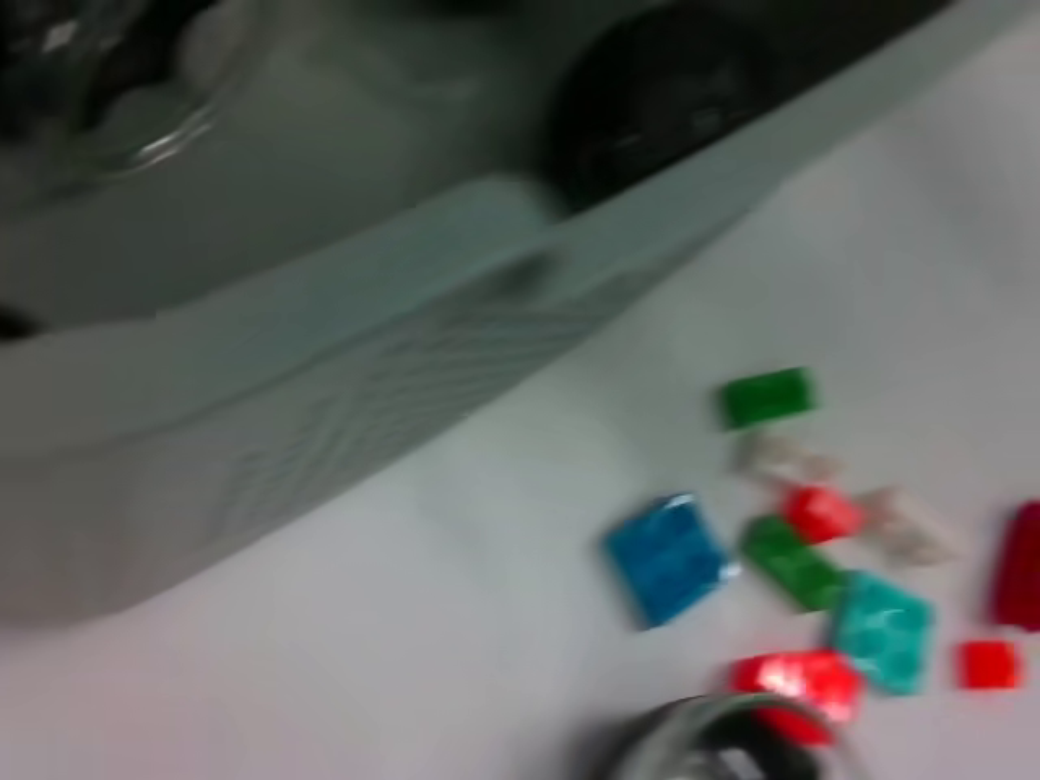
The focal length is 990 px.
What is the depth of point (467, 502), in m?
0.292
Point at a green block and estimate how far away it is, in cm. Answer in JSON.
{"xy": [777, 551], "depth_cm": 31.6}
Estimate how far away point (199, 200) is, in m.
0.290
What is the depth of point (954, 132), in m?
0.422
